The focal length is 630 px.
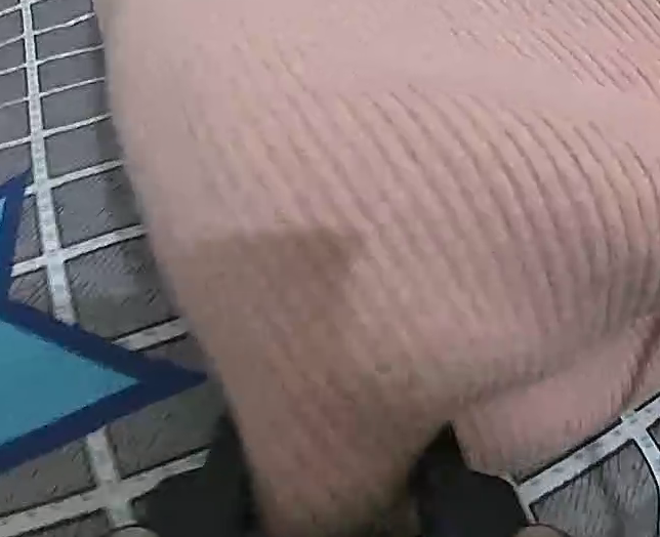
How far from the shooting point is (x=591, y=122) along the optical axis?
111 mm

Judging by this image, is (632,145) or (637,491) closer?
(632,145)

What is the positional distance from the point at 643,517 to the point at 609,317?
0.221ft

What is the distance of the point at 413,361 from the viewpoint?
10.3 centimetres

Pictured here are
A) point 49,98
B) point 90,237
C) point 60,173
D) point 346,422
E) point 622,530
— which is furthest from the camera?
point 49,98

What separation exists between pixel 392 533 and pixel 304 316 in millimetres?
62

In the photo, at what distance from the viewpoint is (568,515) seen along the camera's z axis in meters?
0.140

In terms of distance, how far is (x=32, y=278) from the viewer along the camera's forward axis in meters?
0.173

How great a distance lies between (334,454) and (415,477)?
0.014 m

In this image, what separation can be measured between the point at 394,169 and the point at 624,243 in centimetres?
4.4

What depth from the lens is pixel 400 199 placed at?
10.9 centimetres

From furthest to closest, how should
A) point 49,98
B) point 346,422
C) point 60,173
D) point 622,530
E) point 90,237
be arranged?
point 49,98
point 60,173
point 90,237
point 622,530
point 346,422

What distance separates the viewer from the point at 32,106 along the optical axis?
0.804ft

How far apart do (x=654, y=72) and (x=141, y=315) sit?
0.144 meters

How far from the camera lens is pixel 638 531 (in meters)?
0.139

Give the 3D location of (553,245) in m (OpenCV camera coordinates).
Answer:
(0.039, -0.004, 0.106)

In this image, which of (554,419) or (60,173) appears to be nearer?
(554,419)

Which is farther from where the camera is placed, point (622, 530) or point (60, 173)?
point (60, 173)

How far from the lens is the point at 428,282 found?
106 millimetres

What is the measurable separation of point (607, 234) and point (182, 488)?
8.4 cm

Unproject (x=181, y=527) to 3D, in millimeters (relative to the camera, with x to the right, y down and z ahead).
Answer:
(-21, 37, 84)

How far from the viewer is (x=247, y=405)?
0.107 m

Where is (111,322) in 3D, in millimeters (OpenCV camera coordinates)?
(-59, 15, 164)
